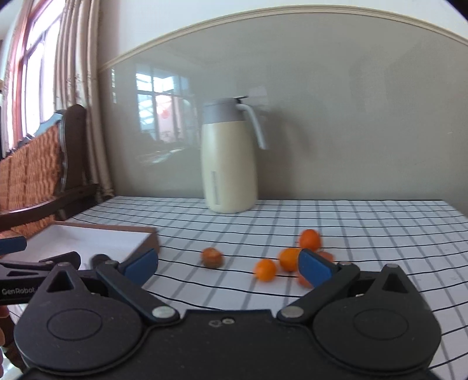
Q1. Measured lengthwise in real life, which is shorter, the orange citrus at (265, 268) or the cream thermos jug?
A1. The orange citrus

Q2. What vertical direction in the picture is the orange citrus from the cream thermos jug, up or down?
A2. Down

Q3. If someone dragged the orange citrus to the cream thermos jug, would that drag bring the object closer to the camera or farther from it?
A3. Farther

